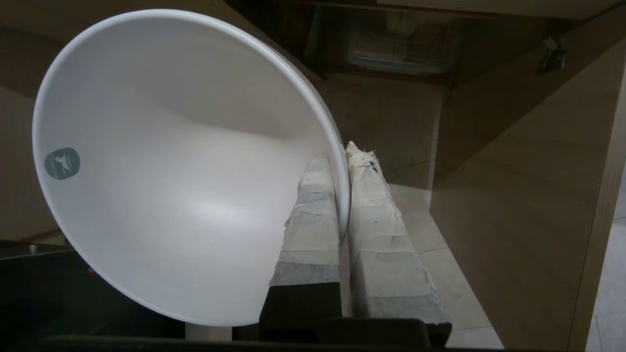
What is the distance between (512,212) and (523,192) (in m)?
0.041

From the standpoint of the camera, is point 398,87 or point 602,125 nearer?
point 602,125

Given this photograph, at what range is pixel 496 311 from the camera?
47.3 cm

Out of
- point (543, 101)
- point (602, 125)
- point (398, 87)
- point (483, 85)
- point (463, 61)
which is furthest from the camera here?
point (398, 87)

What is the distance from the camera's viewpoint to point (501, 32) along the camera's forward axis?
54.7 cm

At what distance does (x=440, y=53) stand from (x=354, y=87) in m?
0.371

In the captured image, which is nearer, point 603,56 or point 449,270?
point 603,56

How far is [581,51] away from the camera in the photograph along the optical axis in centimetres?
31.2

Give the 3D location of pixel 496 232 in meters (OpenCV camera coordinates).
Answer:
(0.290, 0.086, 0.496)

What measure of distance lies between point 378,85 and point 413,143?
240 mm

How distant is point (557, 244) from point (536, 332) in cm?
10.9

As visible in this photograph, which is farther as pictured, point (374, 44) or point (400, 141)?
point (400, 141)

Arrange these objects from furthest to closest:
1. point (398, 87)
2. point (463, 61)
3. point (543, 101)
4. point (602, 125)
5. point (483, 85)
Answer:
point (398, 87) > point (463, 61) > point (483, 85) > point (543, 101) > point (602, 125)

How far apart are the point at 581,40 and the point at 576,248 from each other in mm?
208

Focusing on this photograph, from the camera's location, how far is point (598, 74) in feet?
0.945

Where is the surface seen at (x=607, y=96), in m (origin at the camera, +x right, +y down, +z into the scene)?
(0.263, -0.074, 0.278)

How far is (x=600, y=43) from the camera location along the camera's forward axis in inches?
11.26

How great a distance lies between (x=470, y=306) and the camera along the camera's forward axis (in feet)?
3.878

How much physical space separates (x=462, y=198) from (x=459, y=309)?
68.6 cm

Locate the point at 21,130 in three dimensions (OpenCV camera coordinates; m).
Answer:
(-0.900, -0.148, 0.962)

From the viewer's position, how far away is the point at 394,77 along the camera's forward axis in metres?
1.027

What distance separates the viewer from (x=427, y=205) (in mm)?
1152

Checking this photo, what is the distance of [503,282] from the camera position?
45.7 centimetres
